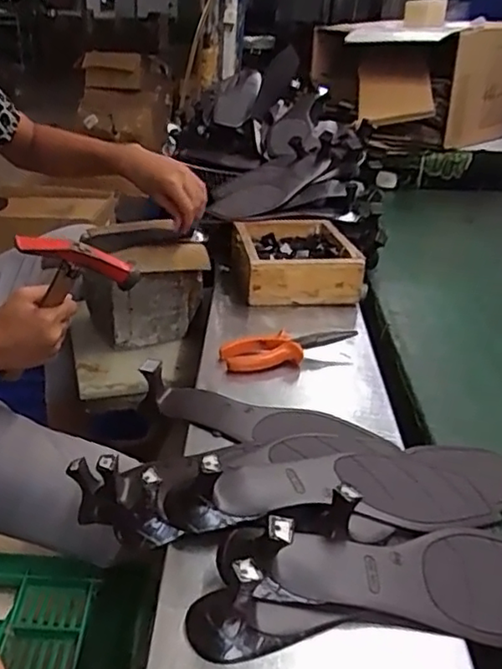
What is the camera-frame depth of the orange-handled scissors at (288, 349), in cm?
69.7
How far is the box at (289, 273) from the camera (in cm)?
88.1
